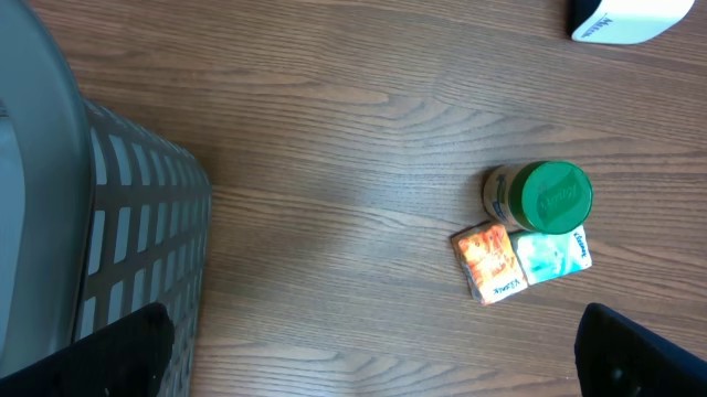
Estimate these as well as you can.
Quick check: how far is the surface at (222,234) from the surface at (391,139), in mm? 205 millimeters
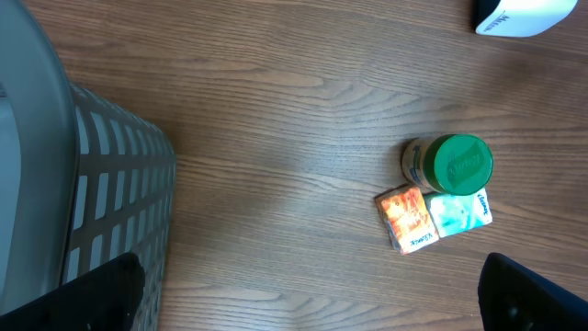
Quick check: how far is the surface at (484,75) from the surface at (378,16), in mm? 163 millimeters
